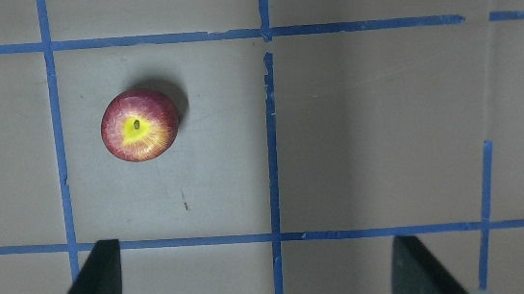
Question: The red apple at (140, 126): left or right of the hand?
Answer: left

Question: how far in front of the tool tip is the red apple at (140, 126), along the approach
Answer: around 28.0 centimeters

